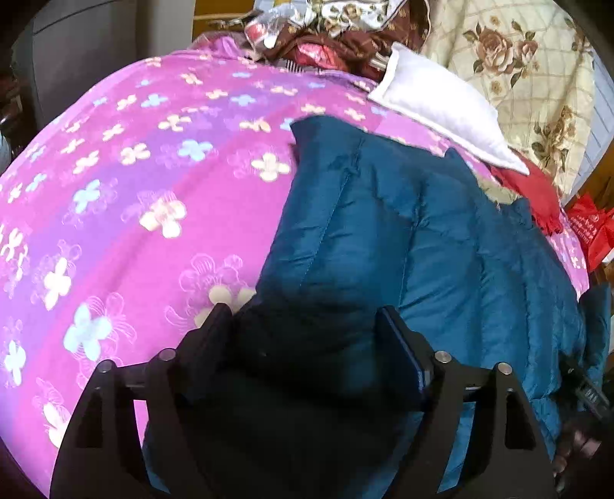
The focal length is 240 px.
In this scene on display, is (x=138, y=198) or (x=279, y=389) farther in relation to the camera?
(x=138, y=198)

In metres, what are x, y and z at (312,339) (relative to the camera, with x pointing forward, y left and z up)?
(0.098, -0.004, -0.038)

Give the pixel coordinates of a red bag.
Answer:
[591, 230]

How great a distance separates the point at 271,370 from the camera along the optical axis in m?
0.096

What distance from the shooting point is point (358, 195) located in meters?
0.130

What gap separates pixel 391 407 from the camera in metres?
0.088

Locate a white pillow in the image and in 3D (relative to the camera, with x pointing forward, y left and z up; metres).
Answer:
[441, 108], at (0.390, -0.311, 0.324)

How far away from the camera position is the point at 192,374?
0.215ft

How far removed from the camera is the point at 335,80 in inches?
18.83

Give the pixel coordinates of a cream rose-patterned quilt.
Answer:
(530,77)

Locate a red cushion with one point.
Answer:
[533,192]

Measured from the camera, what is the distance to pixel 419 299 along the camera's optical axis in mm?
115

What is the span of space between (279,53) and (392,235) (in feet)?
2.180

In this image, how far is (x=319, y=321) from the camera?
0.101 metres

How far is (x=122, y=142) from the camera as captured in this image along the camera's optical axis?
0.635 feet

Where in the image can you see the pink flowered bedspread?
(134,215)

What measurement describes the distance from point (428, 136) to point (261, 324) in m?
0.444

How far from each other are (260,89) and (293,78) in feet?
0.413

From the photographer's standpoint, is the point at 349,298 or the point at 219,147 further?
the point at 219,147

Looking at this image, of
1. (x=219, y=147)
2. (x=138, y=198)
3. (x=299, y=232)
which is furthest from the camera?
(x=219, y=147)

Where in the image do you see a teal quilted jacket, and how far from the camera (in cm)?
(441, 246), 13.3 cm

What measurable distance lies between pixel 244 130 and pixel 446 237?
22.8 cm

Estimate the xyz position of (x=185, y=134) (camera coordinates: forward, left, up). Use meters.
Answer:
(0.215, 0.132, 0.130)
